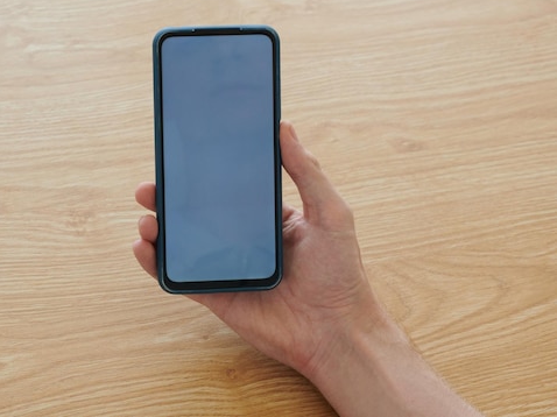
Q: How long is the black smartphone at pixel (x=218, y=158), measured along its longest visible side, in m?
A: 0.163 meters
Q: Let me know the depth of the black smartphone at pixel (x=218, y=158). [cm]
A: 72.4 centimeters
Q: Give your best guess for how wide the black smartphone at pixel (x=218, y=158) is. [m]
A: 0.075 meters
